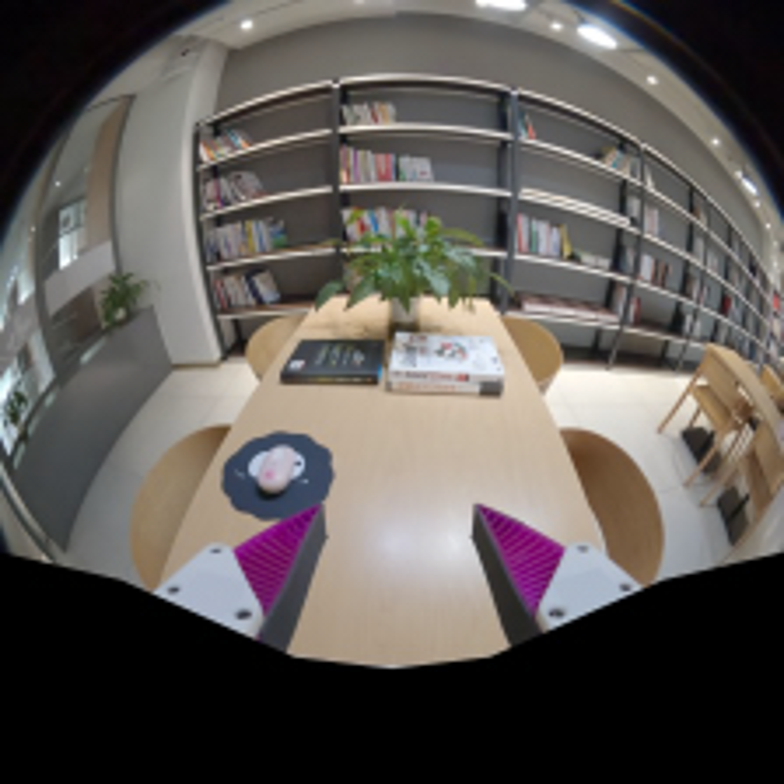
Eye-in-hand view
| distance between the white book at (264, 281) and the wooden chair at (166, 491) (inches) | 78.0 |
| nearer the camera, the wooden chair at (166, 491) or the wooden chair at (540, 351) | wooden chair at (166, 491) |
